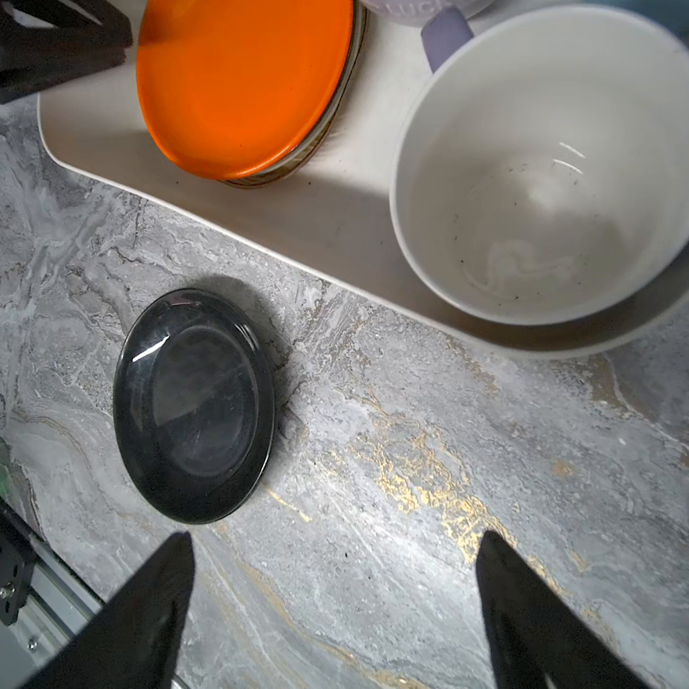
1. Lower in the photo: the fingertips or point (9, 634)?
point (9, 634)
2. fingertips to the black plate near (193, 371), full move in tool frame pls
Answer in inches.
3.9 in left, then 2.5 in down, then 7.2 in forward
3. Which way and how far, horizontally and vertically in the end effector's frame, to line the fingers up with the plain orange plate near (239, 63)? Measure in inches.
2.2 in left, then 4.8 in up
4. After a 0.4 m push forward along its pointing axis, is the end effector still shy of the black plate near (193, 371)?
no
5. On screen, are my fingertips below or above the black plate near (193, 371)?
below
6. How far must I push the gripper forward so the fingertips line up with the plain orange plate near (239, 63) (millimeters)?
230 mm
